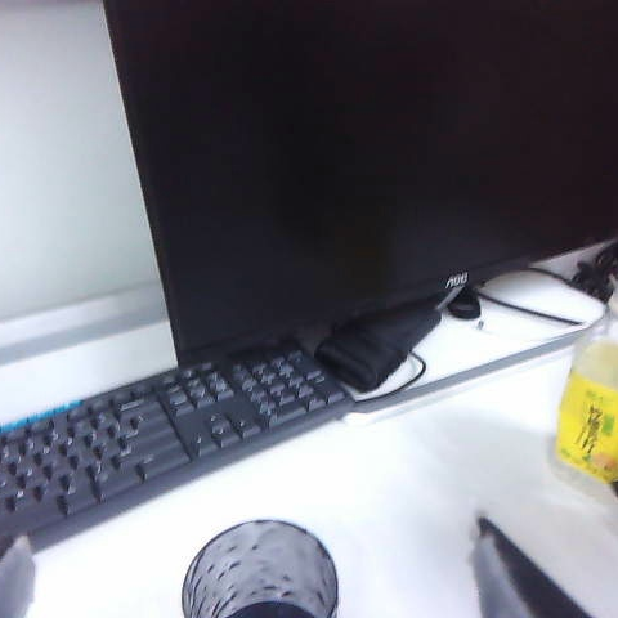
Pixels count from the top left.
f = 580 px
**to reach the black keyboard located at <102, 444> do the jaws go right? True or false?**
False

**How far away from the fingertips is the cup located at <262, 569> (mm)? No need to be exact. Reply in plain English.**
Distance from the fingertips to the cup located at <262, 569>: 275 millimeters.

**How far forward is the black keyboard located at <102, 444>, measured from the fingertips along where the gripper points (mm)? No need to be exact. Use a full sentence.**
In the gripper's forward direction, the gap from the tips to the black keyboard located at <102, 444> measures 303 millimeters.

